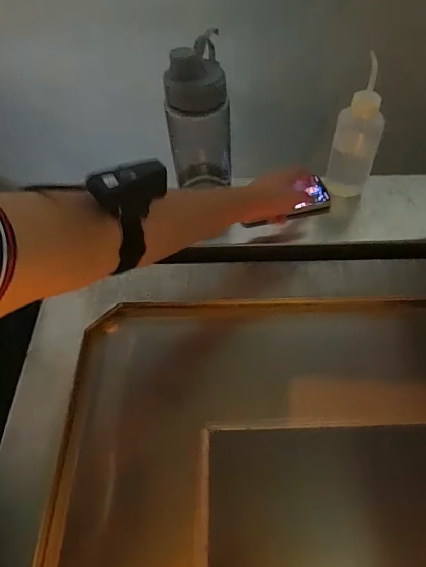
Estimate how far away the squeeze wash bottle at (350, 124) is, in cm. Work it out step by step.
Edge pixels: (373, 50), (337, 196)
Physical span ≈ 24.5 cm
Span in pixels = √((373 - 337)² + (196 - 50)²) = 150 px
Focal length ≈ 390 px
Distance from the camera = focal length × physical span / span in pixels = 390 × 24.5 / 150 = 63.7 cm
